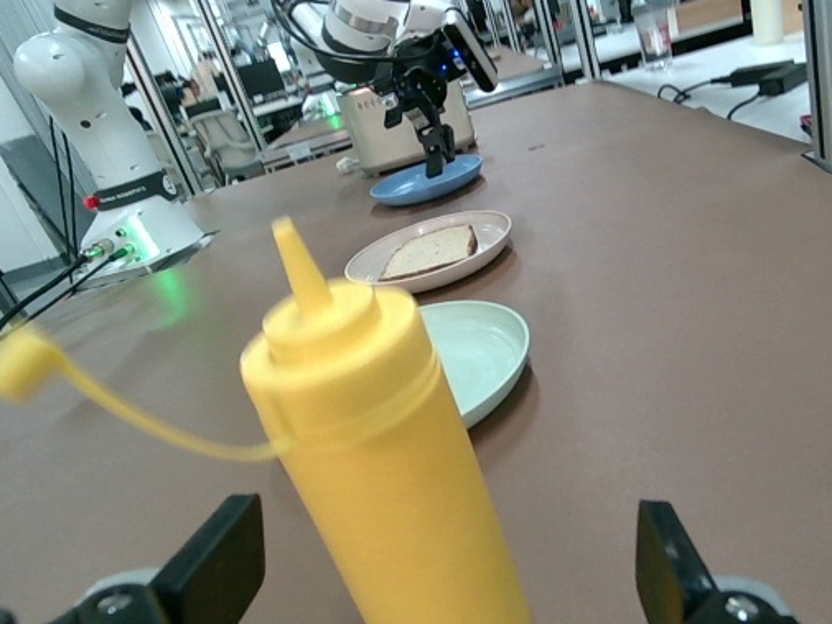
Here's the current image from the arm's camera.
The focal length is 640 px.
sideways move to the yellow squeeze bottle near (387, 478): 0.024 m to the left
fingertips to the mint-green plate near (478, 346): 0.343 m
